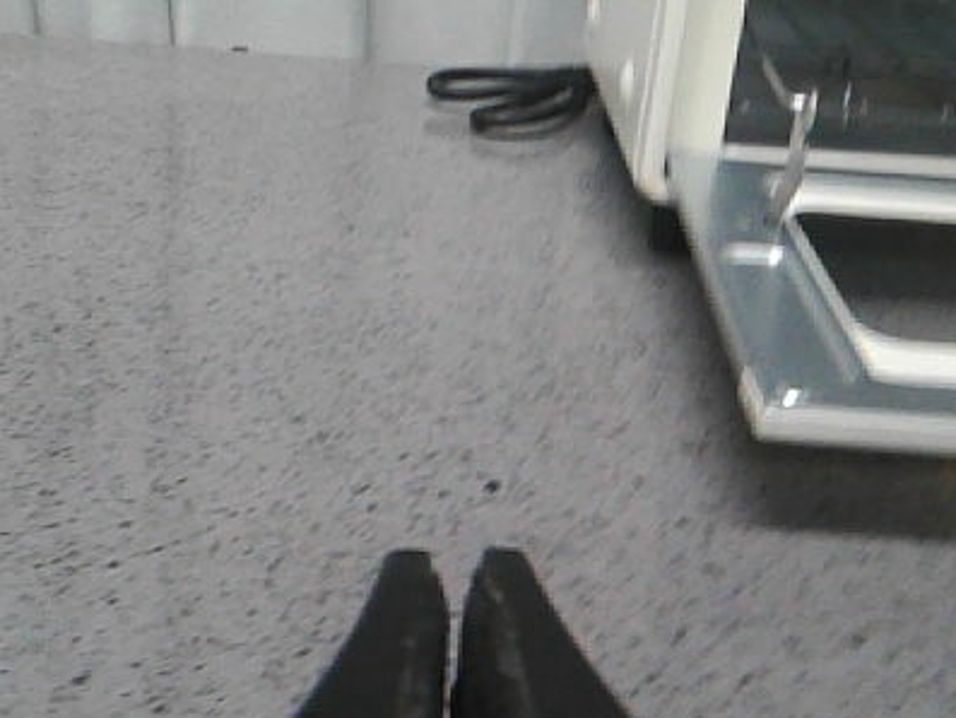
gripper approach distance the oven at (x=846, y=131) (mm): 327
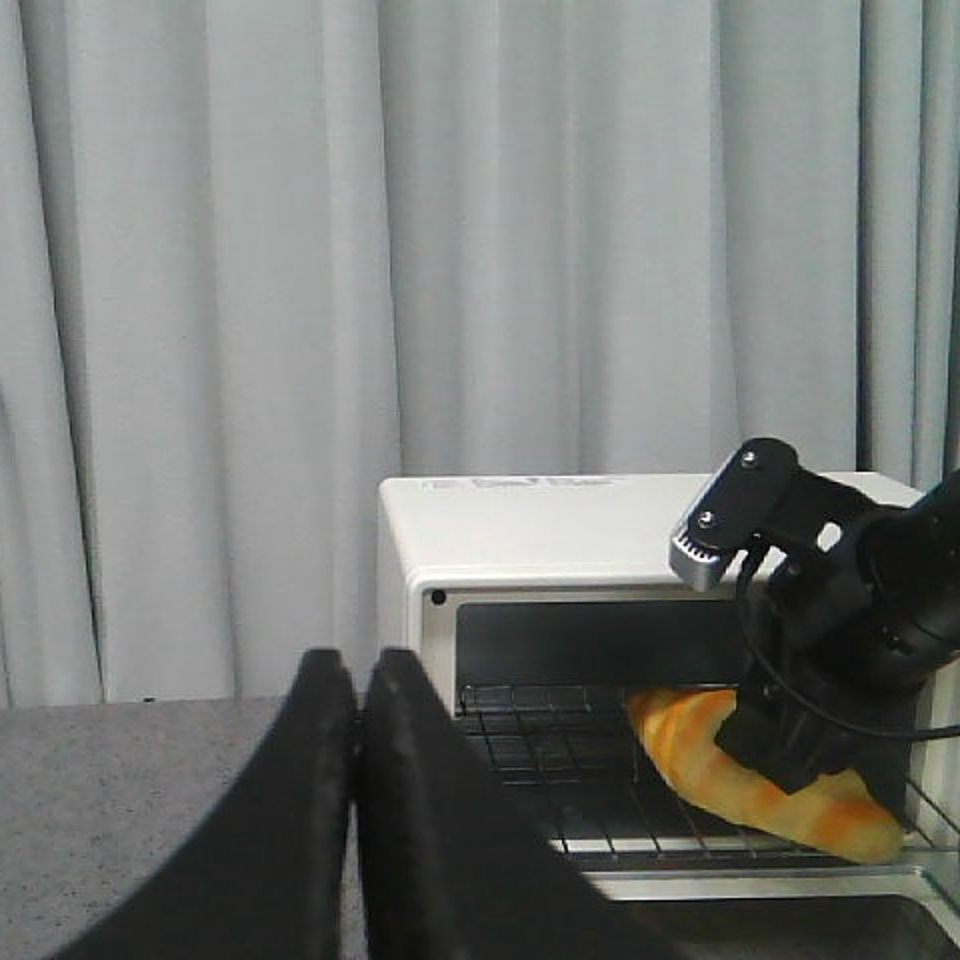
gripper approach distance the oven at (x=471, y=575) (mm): 342
